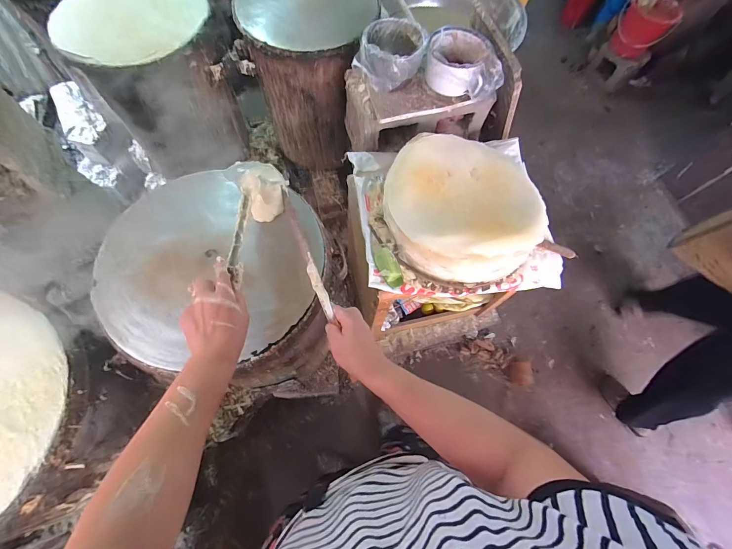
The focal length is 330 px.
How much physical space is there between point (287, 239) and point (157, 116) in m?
0.732

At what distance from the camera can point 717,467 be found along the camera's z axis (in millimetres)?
1251

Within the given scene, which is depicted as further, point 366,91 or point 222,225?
point 366,91

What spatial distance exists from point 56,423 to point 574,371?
1604 mm

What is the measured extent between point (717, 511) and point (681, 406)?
0.494m

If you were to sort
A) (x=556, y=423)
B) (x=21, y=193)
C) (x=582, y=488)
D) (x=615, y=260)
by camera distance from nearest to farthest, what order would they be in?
(x=582, y=488) → (x=21, y=193) → (x=556, y=423) → (x=615, y=260)

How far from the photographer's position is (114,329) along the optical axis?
19.67 inches

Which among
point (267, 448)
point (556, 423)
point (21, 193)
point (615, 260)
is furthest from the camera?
point (615, 260)

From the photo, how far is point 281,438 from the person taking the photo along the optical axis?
121.5cm

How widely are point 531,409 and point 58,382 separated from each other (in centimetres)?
146.9

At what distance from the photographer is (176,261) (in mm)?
541

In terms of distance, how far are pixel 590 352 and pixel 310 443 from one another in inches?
48.90

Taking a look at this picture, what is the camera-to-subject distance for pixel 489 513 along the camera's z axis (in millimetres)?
276

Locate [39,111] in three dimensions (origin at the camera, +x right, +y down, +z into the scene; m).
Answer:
(-1.795, -0.897, 1.788)

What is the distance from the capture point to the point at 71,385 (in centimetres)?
47.9

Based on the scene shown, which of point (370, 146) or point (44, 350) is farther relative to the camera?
point (370, 146)

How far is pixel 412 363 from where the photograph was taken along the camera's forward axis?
134.4cm

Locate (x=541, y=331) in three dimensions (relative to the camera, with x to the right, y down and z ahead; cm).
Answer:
(76.7, 24.8, 142.5)

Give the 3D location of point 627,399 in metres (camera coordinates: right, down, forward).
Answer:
(0.982, 0.471, 1.224)

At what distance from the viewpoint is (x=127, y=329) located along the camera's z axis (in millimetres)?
503

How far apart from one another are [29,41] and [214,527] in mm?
2331

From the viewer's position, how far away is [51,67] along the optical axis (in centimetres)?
170.4
